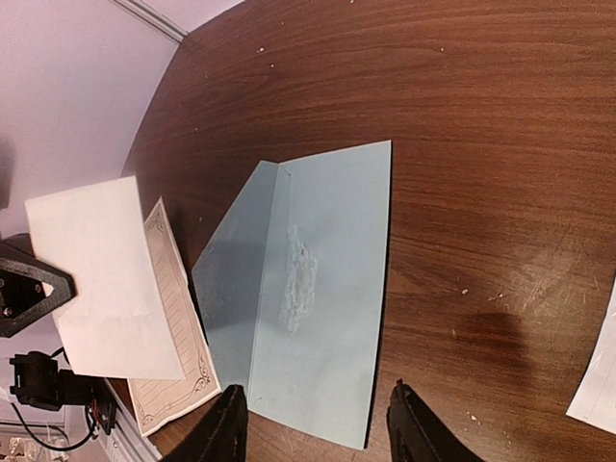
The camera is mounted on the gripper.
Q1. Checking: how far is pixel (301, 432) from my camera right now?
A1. 8.2 inches

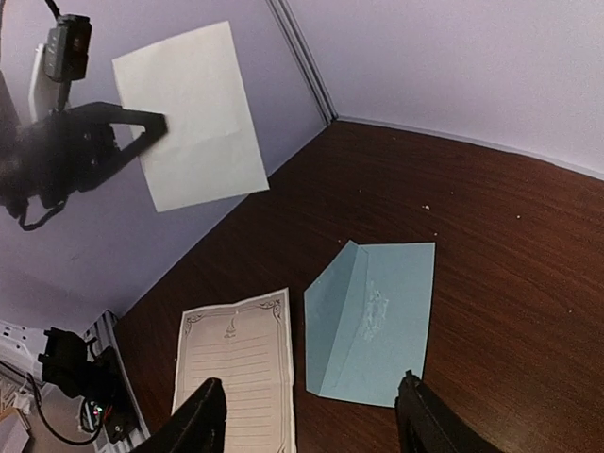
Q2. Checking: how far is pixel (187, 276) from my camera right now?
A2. 22.5 inches

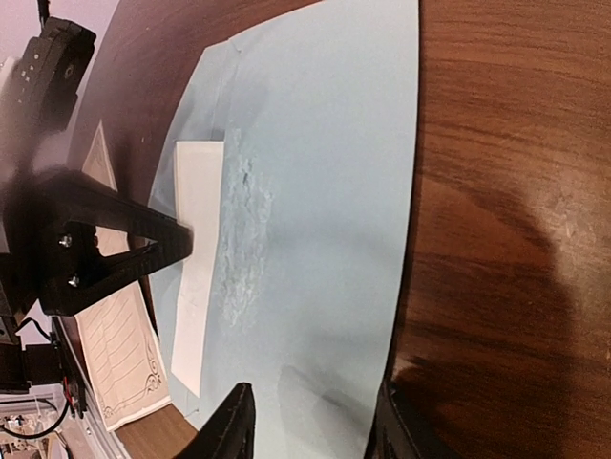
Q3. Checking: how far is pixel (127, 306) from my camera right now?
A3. 8.4 inches

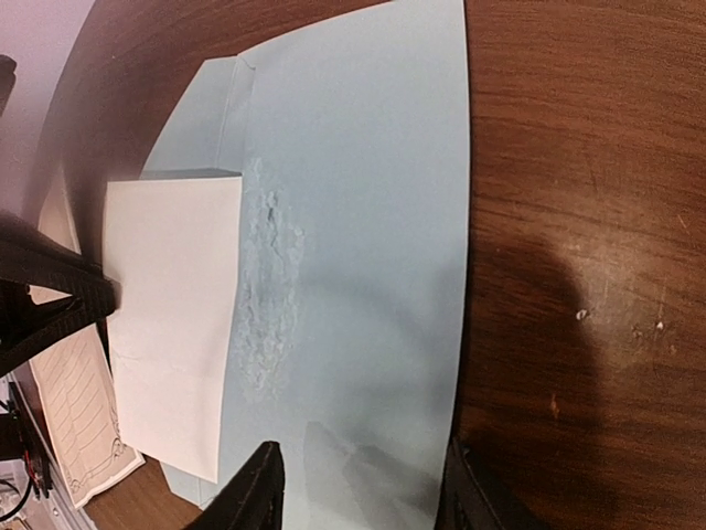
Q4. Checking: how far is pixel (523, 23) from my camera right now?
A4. 3.8 inches

